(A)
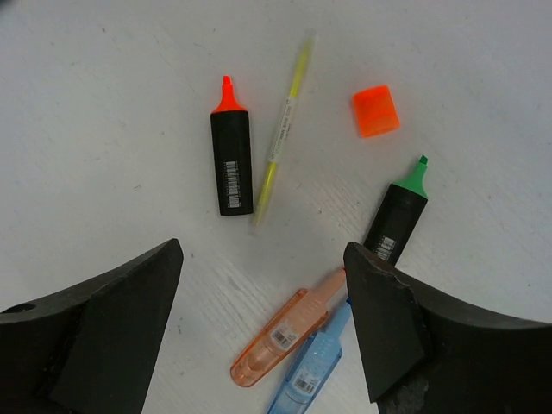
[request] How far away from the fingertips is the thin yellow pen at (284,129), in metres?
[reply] 0.122
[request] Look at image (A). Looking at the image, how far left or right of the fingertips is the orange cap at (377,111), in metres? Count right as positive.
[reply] +0.075
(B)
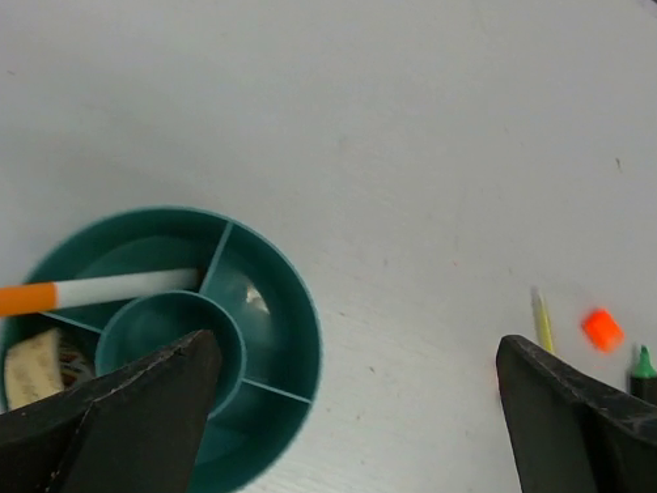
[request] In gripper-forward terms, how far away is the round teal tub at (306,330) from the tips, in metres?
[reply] 0.080
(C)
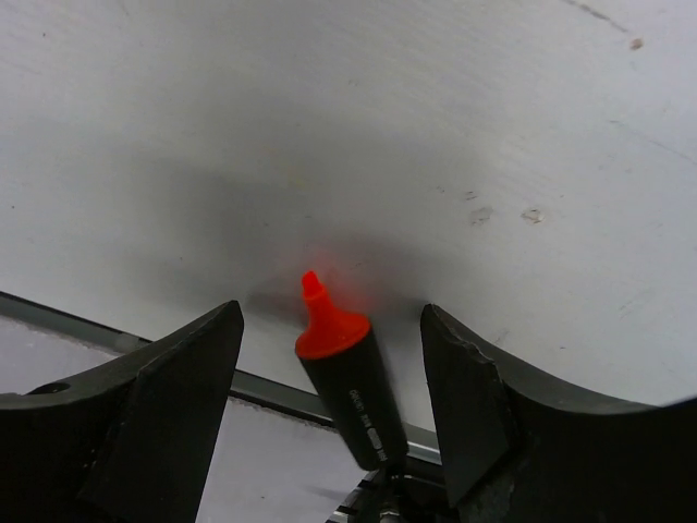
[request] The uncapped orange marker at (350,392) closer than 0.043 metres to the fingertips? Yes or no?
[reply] yes
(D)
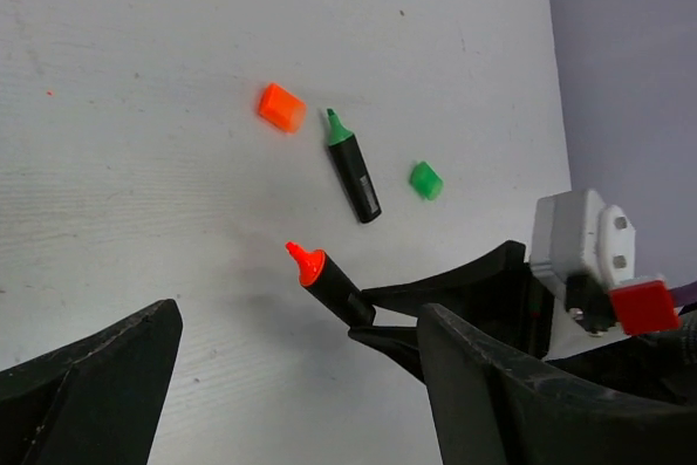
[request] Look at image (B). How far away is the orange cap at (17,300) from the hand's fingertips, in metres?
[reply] 0.163
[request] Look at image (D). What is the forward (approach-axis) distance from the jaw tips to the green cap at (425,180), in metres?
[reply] 0.263
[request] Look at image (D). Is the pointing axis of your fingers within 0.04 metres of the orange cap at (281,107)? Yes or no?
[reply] no
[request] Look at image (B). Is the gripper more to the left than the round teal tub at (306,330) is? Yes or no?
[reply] no
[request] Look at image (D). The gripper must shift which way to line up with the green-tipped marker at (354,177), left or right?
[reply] right
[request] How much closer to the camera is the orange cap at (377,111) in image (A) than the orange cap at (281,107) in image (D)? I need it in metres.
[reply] 0.105
